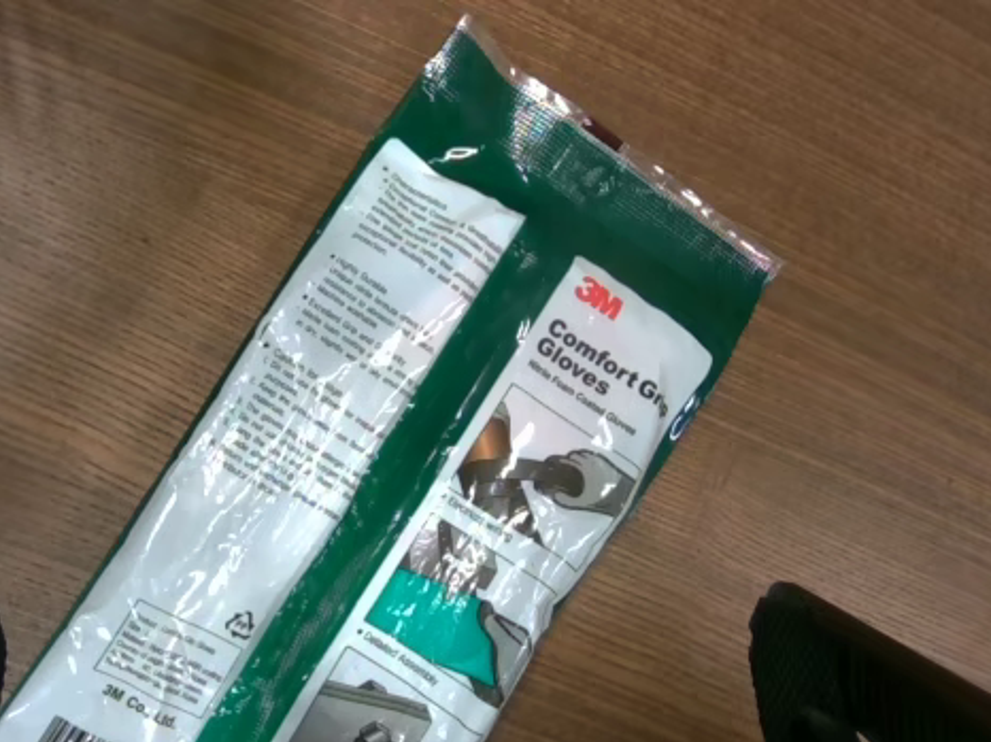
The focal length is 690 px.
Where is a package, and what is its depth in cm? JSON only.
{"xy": [464, 390], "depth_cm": 22.0}
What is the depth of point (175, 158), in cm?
22.0
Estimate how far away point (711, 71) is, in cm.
25.0
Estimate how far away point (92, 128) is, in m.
0.22
